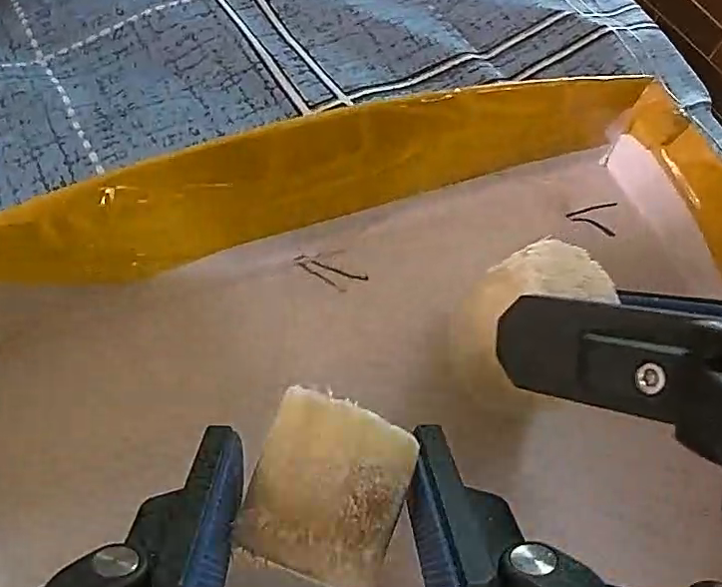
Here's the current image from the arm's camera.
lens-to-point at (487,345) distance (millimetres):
135
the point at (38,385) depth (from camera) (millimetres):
132
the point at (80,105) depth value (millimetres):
177
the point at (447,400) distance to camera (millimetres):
155
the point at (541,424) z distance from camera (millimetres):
159
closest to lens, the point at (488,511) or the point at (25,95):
point at (488,511)
